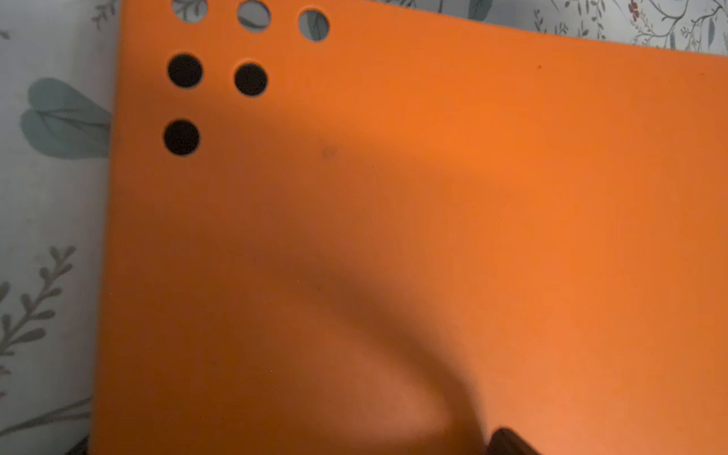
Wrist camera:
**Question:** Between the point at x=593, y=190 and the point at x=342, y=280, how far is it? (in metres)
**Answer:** roughly 0.081 metres

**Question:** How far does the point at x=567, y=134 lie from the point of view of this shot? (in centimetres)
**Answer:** roughly 12.4 centimetres

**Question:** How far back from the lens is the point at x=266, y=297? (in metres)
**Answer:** roughly 0.085 metres

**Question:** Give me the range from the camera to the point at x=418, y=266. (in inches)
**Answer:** roughly 4.0 inches

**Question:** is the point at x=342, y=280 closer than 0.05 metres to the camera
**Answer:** no

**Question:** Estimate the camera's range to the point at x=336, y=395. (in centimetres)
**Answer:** roughly 8.9 centimetres

